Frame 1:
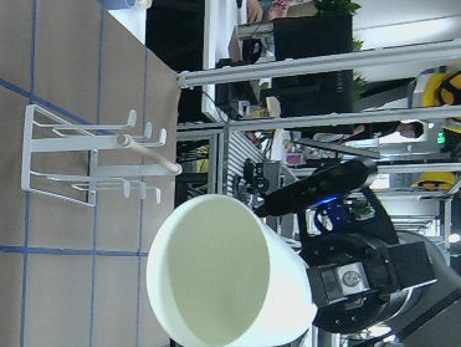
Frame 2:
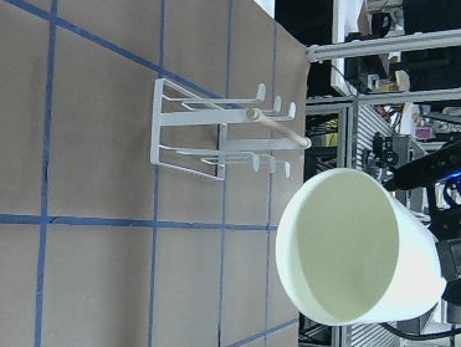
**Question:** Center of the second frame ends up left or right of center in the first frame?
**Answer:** Left.

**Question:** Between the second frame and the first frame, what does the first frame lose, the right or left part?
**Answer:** Left.

